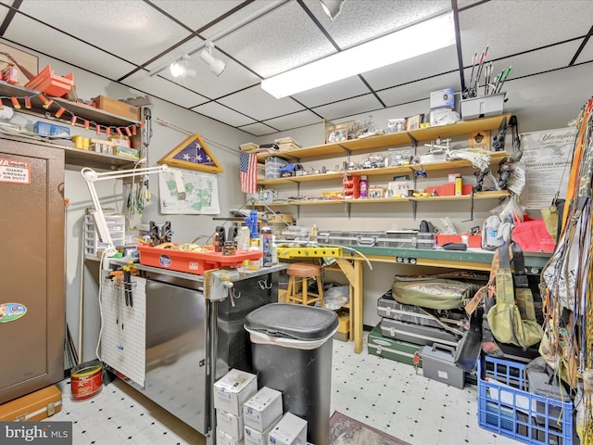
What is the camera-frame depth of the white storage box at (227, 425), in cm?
130.4
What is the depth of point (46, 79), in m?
1.877
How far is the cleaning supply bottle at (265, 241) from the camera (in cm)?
173.1
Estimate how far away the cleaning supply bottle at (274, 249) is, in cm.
182.7
